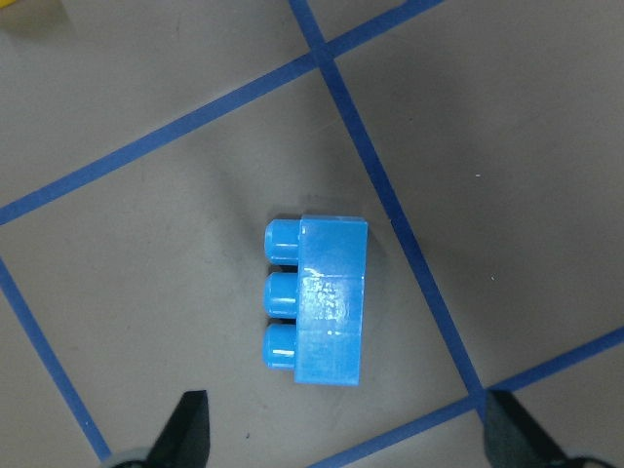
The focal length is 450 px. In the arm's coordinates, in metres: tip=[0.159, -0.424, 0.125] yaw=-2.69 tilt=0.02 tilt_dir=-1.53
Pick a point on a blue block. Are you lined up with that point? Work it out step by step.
Blue block: pixel (322, 296)
Where the gripper would land: (337, 321)
Error right in the image ≈ -0.007 m
Error up in the image ≈ 0.015 m
Image right, in the arm's axes = (cos(yaw), sin(yaw)) = (cos(-2.69), sin(-2.69)) = (-0.900, -0.436)
Image up, in the arm's axes = (-sin(yaw), cos(yaw)) = (0.436, -0.900)
Move = error right × image right + error up × image up = -0.007 × (-0.900, -0.436) + 0.015 × (0.436, -0.900) = (0.013, -0.010) m
Target = tip + move = (0.159, -0.424) + (0.013, -0.010) = (0.172, -0.434) m
Length of the move = √(0.013² + (-0.010)²) = 0.016 m
Lined up (within 0.02 m)? 0.016 < 0.02, so yes
